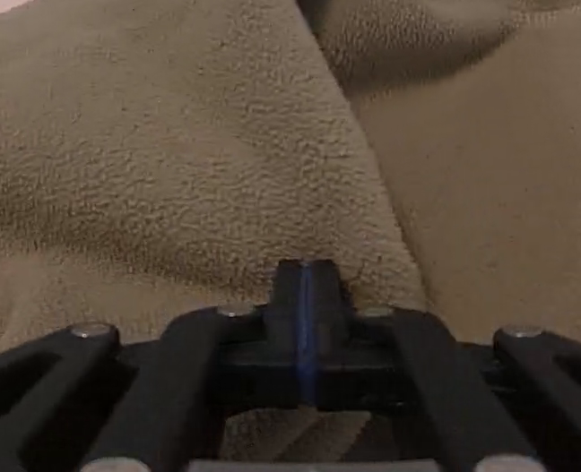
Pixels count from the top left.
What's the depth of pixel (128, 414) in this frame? 72 millimetres
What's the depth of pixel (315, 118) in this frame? 160 millimetres
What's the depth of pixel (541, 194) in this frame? 164 millimetres
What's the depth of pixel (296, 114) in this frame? 162 millimetres
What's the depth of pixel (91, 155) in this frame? 169 millimetres
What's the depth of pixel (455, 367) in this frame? 84 millimetres
